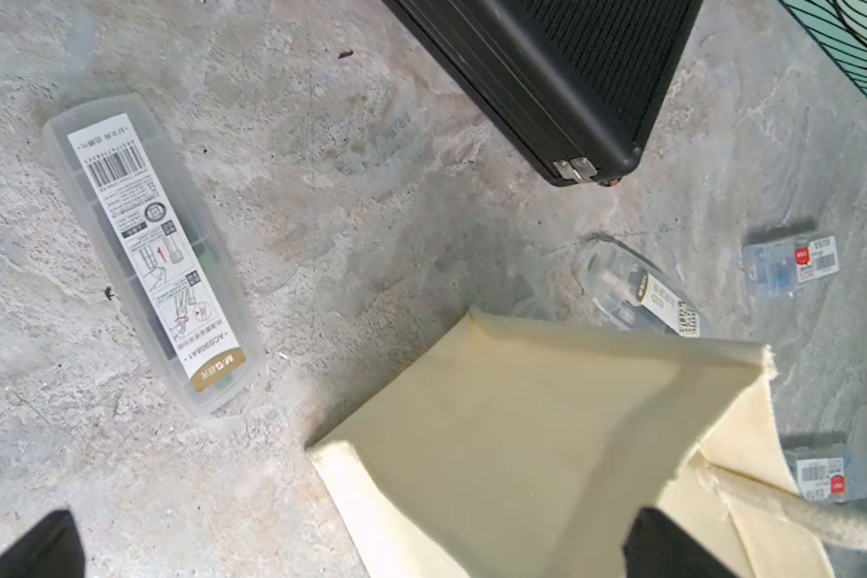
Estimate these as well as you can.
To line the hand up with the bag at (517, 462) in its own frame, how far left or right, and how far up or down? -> In the gripper's frame, pointing the fingers straight at the bag at (517, 462) calls for a shift of 2.4 in to the right and 3.4 in down.
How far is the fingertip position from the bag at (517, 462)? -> The distance separating the bag at (517, 462) from the fingertips is 5.4 in.
